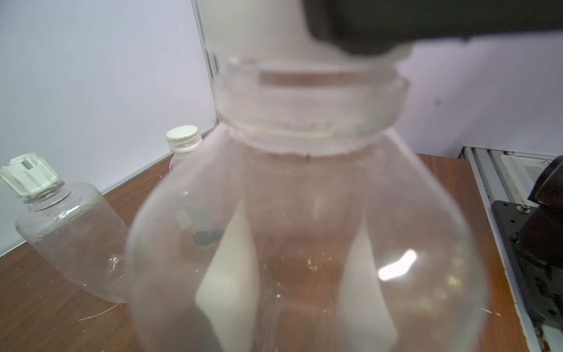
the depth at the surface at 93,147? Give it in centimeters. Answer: 45.3 centimetres.
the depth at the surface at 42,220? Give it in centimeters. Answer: 19.8 centimetres.
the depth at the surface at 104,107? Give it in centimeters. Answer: 45.5 centimetres.
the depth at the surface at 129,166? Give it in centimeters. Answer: 52.2 centimetres.
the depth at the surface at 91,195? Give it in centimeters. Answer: 22.3 centimetres.
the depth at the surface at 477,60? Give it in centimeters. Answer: 41.7 centimetres.
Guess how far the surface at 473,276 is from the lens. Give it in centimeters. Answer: 26.2 centimetres.
